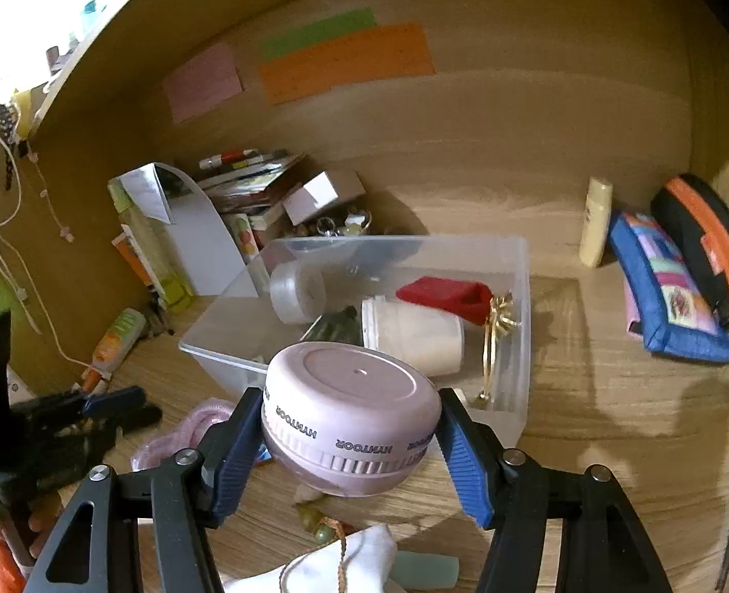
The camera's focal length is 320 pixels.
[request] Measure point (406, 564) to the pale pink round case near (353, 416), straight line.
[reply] 13.5 cm.
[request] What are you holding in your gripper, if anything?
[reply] You are holding a pale pink round container with a lid.
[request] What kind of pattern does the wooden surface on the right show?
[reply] Wavy wood grain
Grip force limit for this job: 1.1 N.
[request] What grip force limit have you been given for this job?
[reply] The grip force limit for this job is 1.1 N.
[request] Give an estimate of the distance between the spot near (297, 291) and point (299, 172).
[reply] 19.2 cm.
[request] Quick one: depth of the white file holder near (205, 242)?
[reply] 36.1 cm.
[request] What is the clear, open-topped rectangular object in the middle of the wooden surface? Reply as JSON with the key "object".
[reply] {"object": "plastic bin"}
